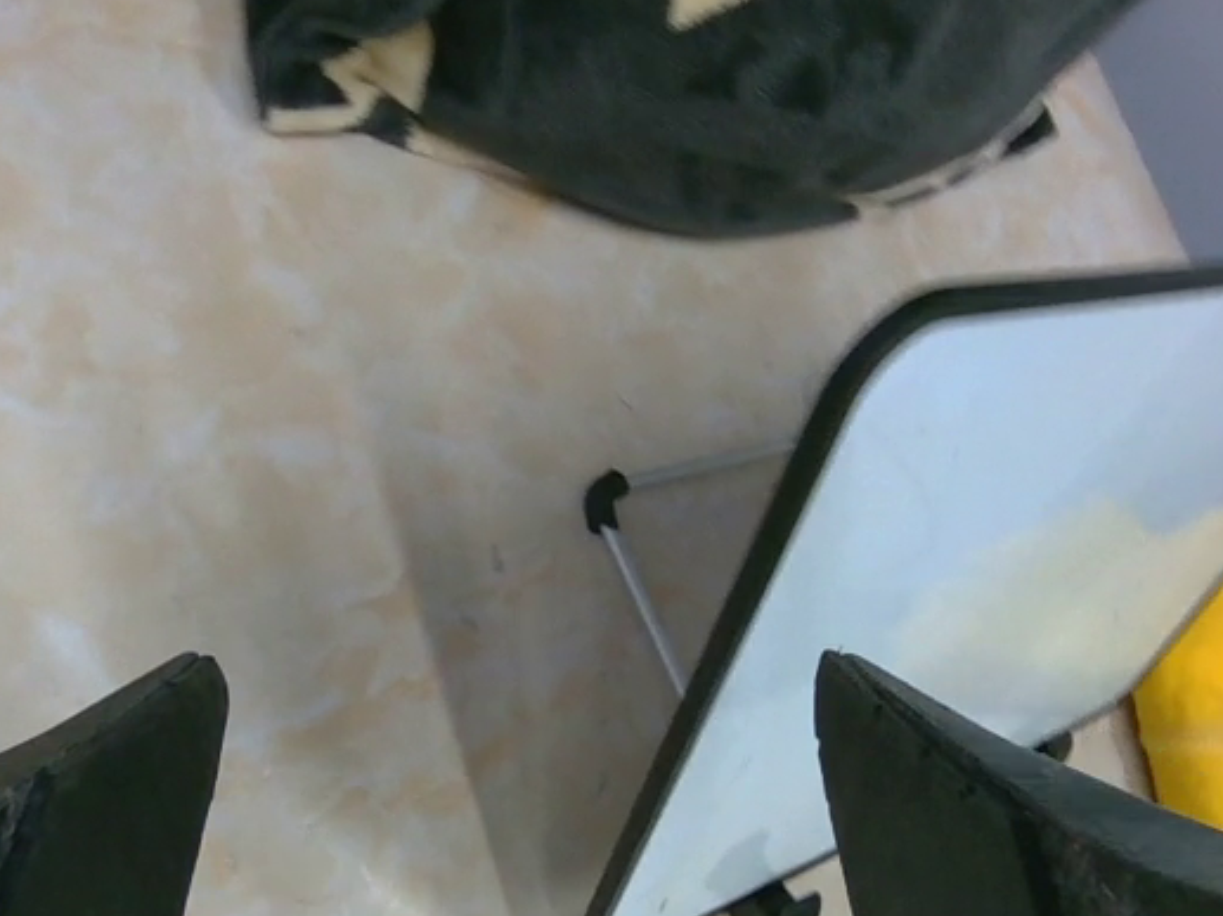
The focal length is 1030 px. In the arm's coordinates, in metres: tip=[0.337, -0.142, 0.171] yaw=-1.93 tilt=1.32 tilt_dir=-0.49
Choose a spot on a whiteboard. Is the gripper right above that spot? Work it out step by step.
Whiteboard: pixel (1065, 436)
Spot straight below the gripper: (262, 828)
Gap right in the picture ≈ 0.132 m
Gap up in the picture ≈ 0.071 m
Picture right, in the arm's axes = (cos(yaw), sin(yaw)) = (cos(-1.93), sin(-1.93)) = (-0.352, -0.936)
Picture up, in the arm's axes = (-sin(yaw), cos(yaw)) = (0.936, -0.352)
Move = gap right × picture right + gap up × picture up = 0.132 × (-0.352, -0.936) + 0.071 × (0.936, -0.352) = (0.020, -0.149) m
New position = tip + move = (0.337, -0.142) + (0.020, -0.149) = (0.357, -0.291) m
Length of the move = √(0.020² + (-0.149)²) = 0.150 m
Lined up (within 0.02 m)? 0.150 ≥ 0.02, so no
